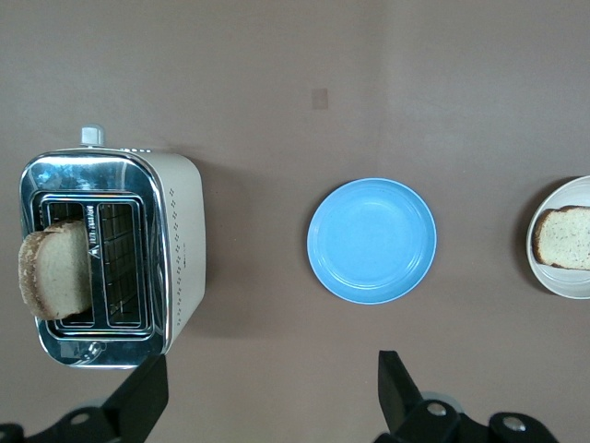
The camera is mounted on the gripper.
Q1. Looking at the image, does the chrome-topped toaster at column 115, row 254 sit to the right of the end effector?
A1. no

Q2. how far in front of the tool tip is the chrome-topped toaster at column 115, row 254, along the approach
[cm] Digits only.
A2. 24.5

